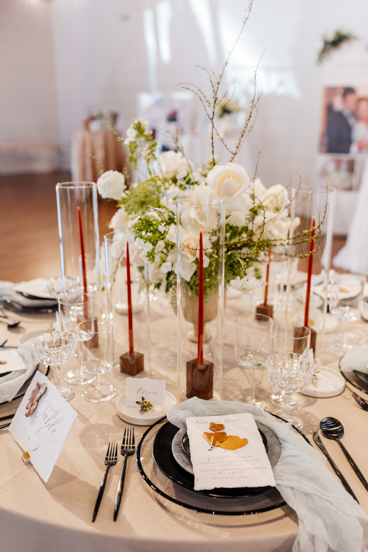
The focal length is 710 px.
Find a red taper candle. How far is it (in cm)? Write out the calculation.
Location: (200, 302)
Endpoints: (200, 364), (201, 232)
Span in the image = sqrt((201 - 200)^2 + (364 - 232)^2) = 132 px
Actual span: about 26.0 cm
Distance = focal length * actual span / span in the image = 710 * 26.0 / 132 = 139.8 cm
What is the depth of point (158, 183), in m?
1.661
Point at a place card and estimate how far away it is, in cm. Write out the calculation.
Location: (43, 425)
Endpoints: (44, 375), (45, 482)
Span in the image = sqrt((45 - 44)^2 + (482 - 375)^2) = 107 px
Actual span: about 18.9 cm
Distance = focal length * actual span / span in the image = 710 * 18.9 / 107 = 125.4 cm
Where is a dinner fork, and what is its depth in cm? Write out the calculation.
Location: (125, 453)
Endpoints: (113, 520), (130, 428)
Span in the image = sqrt((130 - 113)^2 + (520 - 428)^2) = 94 px
Actual span: about 16.7 cm
Distance = focal length * actual span / span in the image = 710 * 16.7 / 94 = 126.1 cm
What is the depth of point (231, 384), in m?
1.511
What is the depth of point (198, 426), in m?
1.252
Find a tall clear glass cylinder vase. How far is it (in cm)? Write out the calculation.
Location: (190, 299)
Endpoints: (200, 198), (200, 397)
Span in the image = 397 - 198 = 199 px
Actual span: about 40.1 cm
Distance = focal length * actual span / span in the image = 710 * 40.1 / 199 = 143.1 cm
